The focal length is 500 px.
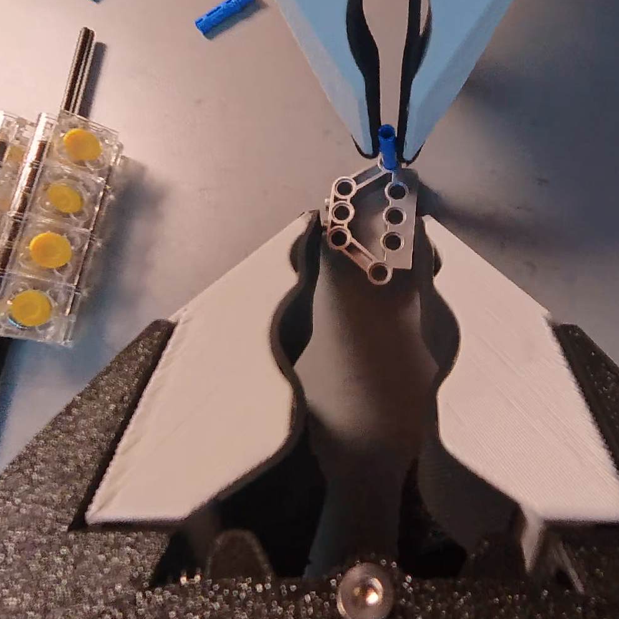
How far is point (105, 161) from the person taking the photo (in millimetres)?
159

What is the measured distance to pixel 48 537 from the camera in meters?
0.068

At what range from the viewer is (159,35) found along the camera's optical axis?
183 millimetres

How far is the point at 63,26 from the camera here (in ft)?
0.622

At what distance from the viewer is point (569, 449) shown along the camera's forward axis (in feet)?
0.226

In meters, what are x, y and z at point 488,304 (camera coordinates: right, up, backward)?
(0.037, 0.001, -0.097)

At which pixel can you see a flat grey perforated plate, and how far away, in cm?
[375, 224], 15.4 cm

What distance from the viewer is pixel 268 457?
73mm

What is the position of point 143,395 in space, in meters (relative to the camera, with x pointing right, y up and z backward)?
(-0.025, -0.013, -0.086)

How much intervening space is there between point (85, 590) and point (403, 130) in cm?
11.3

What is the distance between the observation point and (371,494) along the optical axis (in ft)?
0.459

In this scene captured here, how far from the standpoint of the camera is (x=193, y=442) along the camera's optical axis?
77mm
